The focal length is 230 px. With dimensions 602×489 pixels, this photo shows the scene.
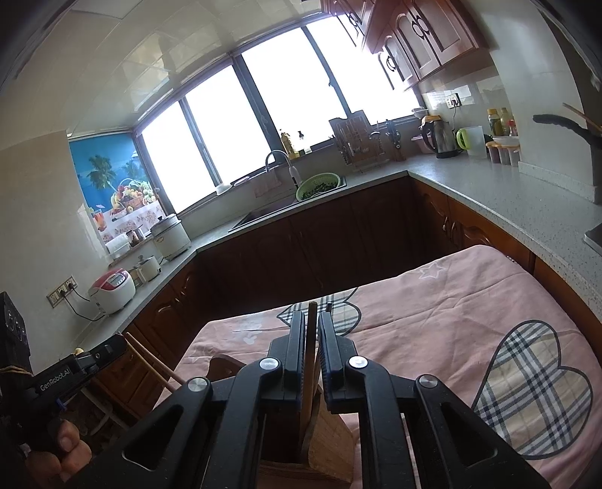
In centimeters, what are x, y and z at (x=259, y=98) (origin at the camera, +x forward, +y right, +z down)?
(161.9, -40.1, -137.0)

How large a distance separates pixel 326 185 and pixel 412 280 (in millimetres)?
1169

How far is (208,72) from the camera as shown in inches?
57.67

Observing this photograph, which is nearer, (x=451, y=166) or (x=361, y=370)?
(x=361, y=370)

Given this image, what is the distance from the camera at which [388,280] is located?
479mm

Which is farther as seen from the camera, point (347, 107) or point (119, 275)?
point (347, 107)

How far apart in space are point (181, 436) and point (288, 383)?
0.131 ft

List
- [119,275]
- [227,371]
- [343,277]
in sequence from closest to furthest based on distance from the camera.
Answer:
[227,371], [119,275], [343,277]

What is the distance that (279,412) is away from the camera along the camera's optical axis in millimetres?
63

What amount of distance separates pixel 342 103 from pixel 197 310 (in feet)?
6.244

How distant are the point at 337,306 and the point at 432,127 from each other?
1215mm

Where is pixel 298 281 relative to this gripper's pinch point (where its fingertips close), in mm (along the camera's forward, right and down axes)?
(1382, -50, 116)

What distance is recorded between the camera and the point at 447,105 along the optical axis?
115.7cm

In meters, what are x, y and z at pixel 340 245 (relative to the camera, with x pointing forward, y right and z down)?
(1.367, 0.208, -0.075)

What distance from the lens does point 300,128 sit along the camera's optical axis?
1.726 metres

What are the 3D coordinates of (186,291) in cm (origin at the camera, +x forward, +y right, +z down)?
(130.4, -74.9, 21.0)

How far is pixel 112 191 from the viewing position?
1.440 m

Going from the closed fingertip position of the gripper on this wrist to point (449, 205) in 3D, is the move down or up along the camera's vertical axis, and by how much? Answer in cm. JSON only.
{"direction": "up", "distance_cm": 22.9}

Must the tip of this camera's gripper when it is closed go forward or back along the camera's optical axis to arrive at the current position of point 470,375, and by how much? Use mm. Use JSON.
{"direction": "forward", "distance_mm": 84}

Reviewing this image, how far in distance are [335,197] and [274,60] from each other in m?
1.455

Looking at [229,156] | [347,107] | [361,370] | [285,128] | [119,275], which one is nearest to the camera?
[361,370]

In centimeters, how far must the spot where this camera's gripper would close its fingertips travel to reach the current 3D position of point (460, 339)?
27.6

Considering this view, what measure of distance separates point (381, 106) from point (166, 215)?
232.9 cm

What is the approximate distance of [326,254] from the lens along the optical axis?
1.403 metres

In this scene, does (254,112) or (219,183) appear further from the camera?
(219,183)

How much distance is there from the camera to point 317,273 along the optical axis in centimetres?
147.1

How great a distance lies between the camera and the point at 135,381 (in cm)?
74.9
